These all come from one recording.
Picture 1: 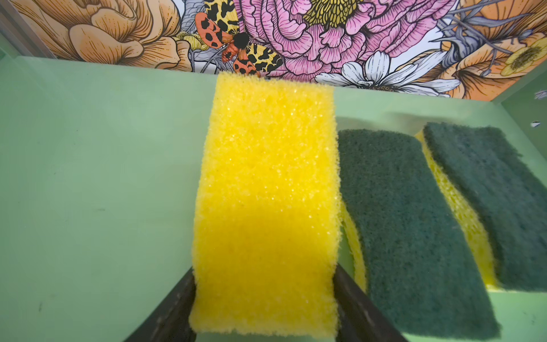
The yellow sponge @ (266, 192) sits 8.9 cm from the camera.
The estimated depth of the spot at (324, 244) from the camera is 8.4 cm.
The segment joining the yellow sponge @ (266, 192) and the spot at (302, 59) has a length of 33.0 cm.
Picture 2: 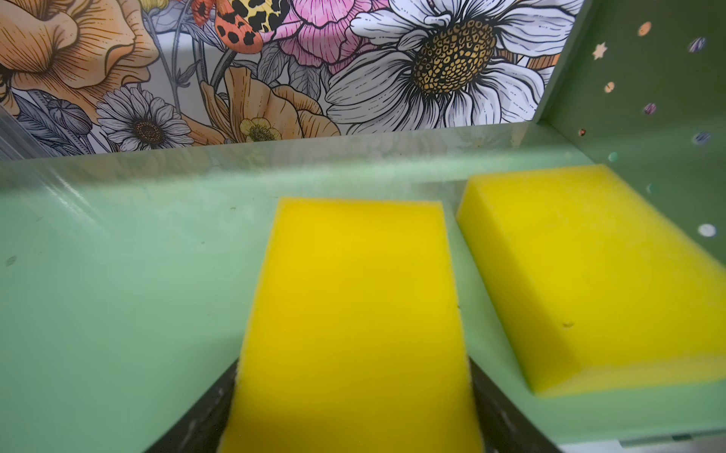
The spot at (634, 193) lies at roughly 11.4 cm from the camera.
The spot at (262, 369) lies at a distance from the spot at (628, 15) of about 25.5 cm.
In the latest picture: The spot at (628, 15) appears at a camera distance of 15.2 cm.
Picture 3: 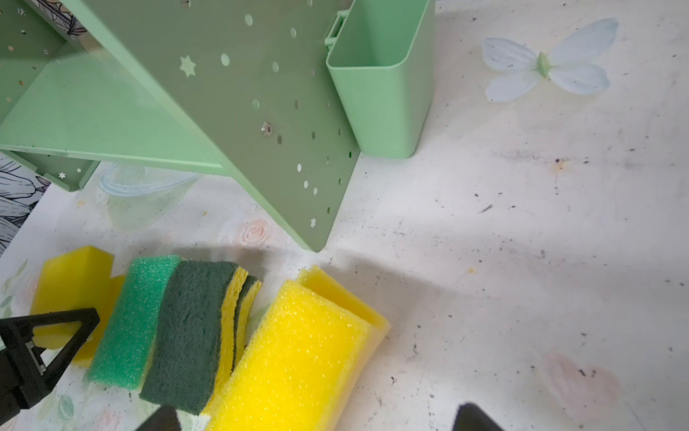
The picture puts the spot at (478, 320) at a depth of 23.0 cm.
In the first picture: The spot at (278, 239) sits 8.3 cm from the camera.
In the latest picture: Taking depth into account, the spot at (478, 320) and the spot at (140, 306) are 29.6 cm apart.
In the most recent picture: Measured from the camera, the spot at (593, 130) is 27.3 cm away.
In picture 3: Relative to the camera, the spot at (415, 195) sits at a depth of 29.4 cm.
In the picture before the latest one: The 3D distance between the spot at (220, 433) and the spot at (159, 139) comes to 45.9 cm.
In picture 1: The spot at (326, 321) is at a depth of 7.6 cm.
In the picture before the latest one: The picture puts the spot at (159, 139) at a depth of 39.9 cm.
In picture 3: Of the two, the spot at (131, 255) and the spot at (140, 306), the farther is the spot at (131, 255).
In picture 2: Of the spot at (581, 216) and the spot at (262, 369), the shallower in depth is the spot at (262, 369).
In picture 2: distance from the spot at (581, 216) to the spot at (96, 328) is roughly 22.0 cm
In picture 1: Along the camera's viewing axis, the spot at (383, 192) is 11.7 cm out.
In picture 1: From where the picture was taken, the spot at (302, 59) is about 35.1 cm away.
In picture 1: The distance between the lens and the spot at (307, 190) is 9.1 cm.
